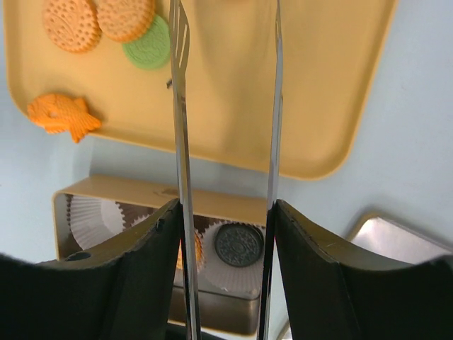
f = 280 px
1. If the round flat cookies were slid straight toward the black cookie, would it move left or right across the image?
right
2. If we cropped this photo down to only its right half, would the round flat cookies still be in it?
no
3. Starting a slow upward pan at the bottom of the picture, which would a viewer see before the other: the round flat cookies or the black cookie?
the black cookie
